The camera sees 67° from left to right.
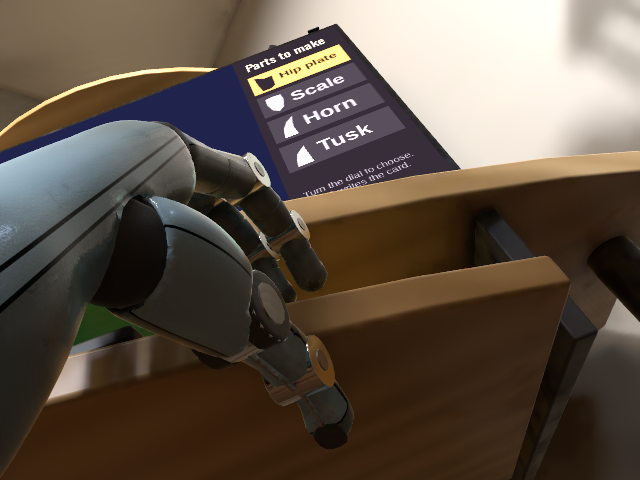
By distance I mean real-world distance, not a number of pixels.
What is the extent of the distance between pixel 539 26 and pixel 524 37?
0.025 meters

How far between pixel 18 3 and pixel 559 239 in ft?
6.054

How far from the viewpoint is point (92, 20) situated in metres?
1.684

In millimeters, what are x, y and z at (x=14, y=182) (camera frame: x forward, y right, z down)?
(81, -51, -10)

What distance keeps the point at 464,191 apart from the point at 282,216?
0.489 feet

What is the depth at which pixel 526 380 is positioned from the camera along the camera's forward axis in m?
0.300

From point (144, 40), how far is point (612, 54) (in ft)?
5.310

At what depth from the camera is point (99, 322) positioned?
28.7 cm

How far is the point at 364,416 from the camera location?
260 millimetres

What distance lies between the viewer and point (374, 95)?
0.783m

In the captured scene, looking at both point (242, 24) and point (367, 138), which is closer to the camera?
point (367, 138)

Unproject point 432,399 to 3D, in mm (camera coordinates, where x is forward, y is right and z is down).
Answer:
(273, 63, 90)

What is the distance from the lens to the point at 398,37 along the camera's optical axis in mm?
994

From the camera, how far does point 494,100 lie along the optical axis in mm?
767

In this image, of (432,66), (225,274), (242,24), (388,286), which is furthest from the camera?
(242,24)

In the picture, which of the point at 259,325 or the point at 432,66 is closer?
the point at 259,325

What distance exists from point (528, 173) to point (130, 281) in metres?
0.299

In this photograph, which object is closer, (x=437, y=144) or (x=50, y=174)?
(x=50, y=174)

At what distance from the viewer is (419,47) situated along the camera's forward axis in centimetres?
93.6

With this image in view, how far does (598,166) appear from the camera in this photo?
350mm

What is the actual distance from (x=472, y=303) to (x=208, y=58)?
1.910 meters

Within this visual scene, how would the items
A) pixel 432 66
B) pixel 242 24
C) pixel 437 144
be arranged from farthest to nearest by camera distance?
1. pixel 242 24
2. pixel 432 66
3. pixel 437 144

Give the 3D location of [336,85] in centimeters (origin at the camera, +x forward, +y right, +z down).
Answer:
(82.5, 2.8, -26.2)
